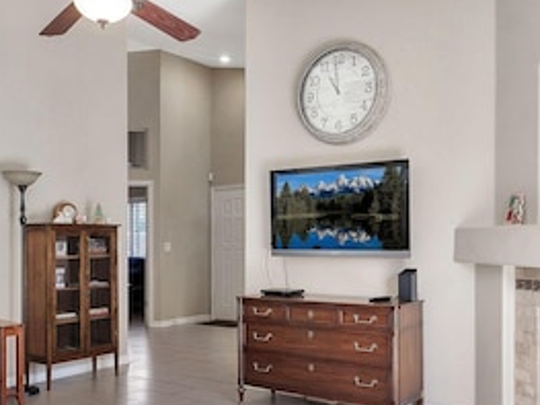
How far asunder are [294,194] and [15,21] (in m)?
2.68

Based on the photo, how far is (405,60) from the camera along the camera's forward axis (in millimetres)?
4620

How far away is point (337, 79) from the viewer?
4845 millimetres

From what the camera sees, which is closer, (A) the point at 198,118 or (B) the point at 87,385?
(B) the point at 87,385

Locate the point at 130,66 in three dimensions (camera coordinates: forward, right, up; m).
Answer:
(9.02, -1.98, 1.88)

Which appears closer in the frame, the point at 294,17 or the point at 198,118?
the point at 294,17

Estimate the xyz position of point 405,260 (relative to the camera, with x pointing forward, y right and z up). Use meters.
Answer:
(4.59, 0.95, -0.42)

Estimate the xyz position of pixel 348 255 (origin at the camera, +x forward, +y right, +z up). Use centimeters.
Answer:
(474, 56, -41)

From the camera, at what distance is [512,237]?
12.2ft

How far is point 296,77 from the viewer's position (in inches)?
197

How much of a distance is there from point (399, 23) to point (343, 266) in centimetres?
175

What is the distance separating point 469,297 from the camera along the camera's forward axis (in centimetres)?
433

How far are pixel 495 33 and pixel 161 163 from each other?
5393 millimetres

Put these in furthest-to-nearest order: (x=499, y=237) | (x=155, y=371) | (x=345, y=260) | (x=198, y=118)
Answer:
(x=198, y=118) > (x=155, y=371) > (x=345, y=260) > (x=499, y=237)

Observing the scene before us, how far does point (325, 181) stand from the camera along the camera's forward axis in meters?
4.78

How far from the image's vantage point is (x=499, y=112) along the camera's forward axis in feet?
14.1

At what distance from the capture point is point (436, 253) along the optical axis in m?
4.46

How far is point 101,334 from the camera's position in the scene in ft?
18.6

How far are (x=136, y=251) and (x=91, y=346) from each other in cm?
449

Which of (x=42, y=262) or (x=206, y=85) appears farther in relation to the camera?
(x=206, y=85)

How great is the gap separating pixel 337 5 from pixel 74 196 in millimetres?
2758

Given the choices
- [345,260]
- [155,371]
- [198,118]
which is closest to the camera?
[345,260]

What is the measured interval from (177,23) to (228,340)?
5.12 metres
